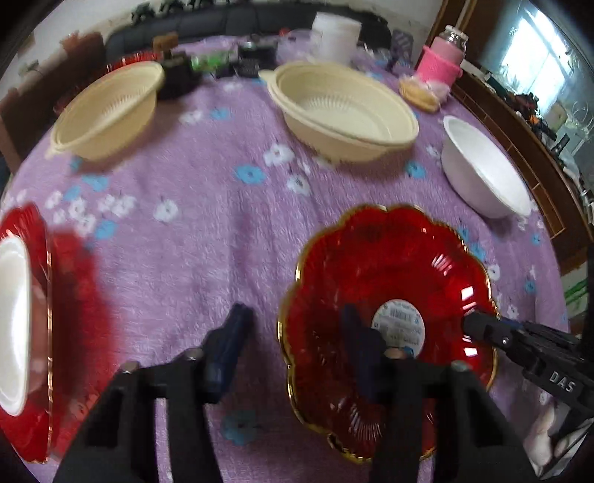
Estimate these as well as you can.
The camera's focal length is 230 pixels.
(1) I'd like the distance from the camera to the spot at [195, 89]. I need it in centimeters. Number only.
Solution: 22.8
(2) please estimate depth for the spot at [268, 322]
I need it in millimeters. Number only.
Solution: 124
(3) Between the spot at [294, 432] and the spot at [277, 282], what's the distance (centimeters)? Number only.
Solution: 9.0
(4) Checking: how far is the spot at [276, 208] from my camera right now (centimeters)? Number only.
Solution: 15.8
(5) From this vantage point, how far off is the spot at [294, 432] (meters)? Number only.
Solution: 0.096
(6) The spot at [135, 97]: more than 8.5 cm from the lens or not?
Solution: Yes.
